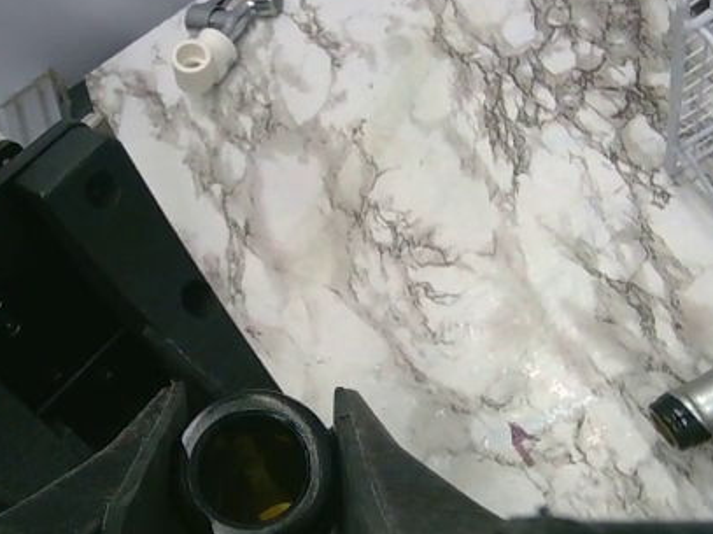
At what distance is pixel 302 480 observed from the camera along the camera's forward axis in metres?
0.12

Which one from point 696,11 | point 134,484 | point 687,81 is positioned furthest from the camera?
point 687,81

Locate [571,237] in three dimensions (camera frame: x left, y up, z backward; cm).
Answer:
(-13.5, 1.8, -45.0)

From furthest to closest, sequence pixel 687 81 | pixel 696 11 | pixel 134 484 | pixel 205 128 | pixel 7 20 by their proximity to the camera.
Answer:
pixel 7 20, pixel 205 128, pixel 687 81, pixel 696 11, pixel 134 484

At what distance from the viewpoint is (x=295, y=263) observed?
512 millimetres

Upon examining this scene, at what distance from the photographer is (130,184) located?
0.476 feet

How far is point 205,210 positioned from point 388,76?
181 millimetres

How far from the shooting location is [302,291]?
500mm

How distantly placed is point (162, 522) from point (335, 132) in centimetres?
46.3

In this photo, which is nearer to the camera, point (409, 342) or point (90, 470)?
point (90, 470)

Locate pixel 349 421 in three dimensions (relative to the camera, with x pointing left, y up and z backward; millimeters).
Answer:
(1, -27, -119)

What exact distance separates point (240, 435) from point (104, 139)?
0.07 meters

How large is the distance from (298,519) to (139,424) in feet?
0.11

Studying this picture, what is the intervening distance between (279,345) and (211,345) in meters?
0.34

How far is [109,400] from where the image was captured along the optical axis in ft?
0.56

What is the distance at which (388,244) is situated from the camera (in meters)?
0.49

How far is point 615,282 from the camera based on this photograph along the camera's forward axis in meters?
0.43

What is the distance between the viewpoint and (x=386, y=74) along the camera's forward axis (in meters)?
0.56

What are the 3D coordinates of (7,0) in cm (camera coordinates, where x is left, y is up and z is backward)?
(33.1, 25.3, -63.8)

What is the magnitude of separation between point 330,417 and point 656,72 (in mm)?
314

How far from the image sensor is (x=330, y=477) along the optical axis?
0.370 feet

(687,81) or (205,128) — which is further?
(205,128)

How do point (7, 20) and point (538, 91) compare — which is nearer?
point (538, 91)
